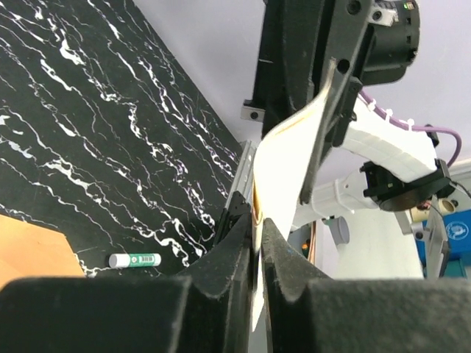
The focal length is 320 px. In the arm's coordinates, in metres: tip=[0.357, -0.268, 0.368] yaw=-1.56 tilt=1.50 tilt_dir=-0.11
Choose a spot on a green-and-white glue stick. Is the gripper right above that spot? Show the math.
Green-and-white glue stick: pixel (122, 260)
Going straight down, the gripper lands: left of the image
Error right in the image ≈ 0.162 m
Error up in the image ≈ 0.077 m
Image right, in the arm's axes = (cos(yaw), sin(yaw)) = (cos(-1.56), sin(-1.56)) = (0.011, -1.000)
Image up, in the arm's axes = (-sin(yaw), cos(yaw)) = (1.000, 0.011)
Move = error right · image right + error up · image up = 0.162 · (0.011, -1.000) + 0.077 · (1.000, 0.011) = (0.079, -0.161) m
New position = tip + move = (0.357, -0.268) + (0.079, -0.161) = (0.436, -0.429) m
Distance to move = √(0.079² + (-0.161)²) = 0.179 m
Lined up (within 0.02 m)? 0.179 ≥ 0.02, so no
